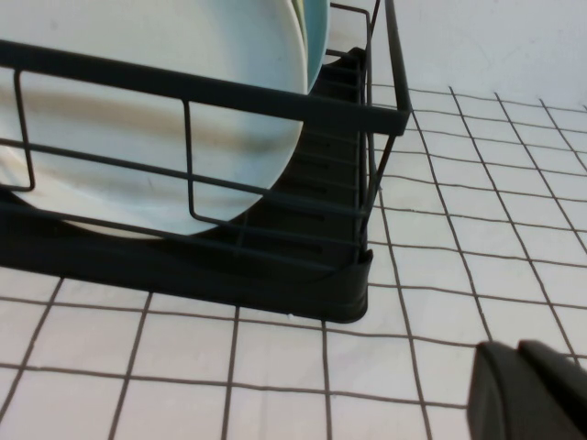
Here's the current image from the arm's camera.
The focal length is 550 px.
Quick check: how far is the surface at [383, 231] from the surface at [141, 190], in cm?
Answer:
19.7 cm
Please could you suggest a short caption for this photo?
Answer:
Plates in a black rack on white tiles
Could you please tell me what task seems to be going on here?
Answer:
It looks like plates are being placed in or taken out of a dish rack.
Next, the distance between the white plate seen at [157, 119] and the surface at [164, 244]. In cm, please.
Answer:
7.5 cm
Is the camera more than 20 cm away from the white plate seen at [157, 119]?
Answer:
Yep
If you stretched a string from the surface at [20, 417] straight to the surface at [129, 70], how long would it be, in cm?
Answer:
17.5 cm
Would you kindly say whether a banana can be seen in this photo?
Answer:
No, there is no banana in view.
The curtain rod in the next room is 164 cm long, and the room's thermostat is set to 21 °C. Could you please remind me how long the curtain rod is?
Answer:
The curtain rod is 164 cm long.
